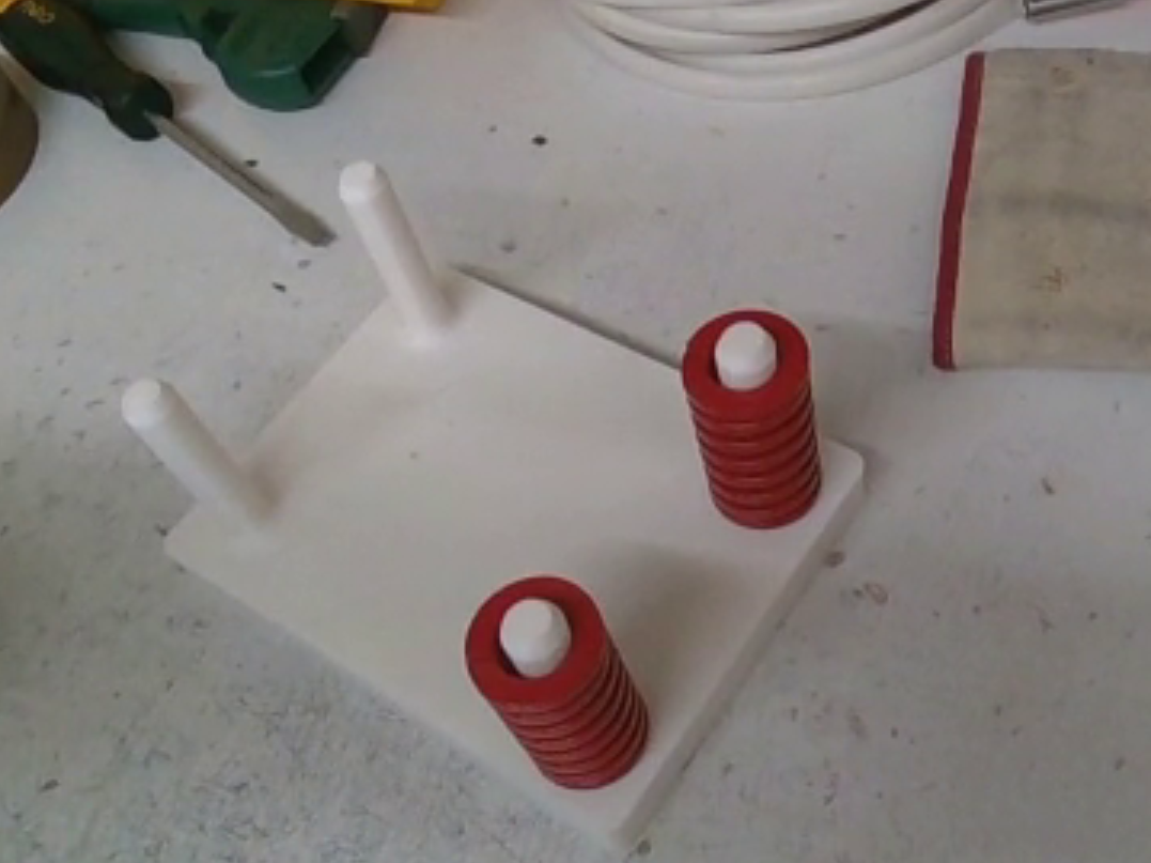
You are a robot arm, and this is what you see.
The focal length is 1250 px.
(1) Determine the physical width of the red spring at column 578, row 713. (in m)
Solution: 0.03 metres
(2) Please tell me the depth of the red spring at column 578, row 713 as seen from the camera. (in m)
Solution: 0.26 metres
